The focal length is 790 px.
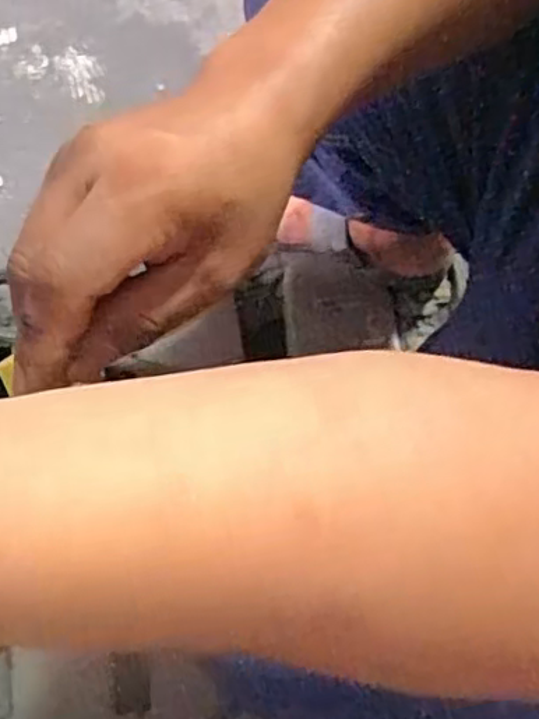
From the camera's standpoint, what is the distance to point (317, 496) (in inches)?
7.82

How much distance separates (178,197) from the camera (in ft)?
0.772

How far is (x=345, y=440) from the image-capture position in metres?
0.211

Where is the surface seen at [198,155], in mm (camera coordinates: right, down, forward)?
(-23, -65, 244)

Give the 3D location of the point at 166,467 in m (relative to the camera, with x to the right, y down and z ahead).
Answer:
(-0.024, 0.024, 0.183)

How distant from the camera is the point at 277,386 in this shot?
0.217 meters

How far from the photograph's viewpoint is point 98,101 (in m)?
0.841

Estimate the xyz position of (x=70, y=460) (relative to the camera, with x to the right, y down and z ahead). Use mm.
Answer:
(-44, 22, 172)

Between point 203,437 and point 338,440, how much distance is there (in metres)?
0.037

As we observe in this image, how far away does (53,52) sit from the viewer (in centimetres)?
83.6

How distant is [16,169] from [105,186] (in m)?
0.638

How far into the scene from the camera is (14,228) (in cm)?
80.1

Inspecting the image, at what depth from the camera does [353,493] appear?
207 mm

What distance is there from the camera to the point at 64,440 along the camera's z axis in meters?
0.175
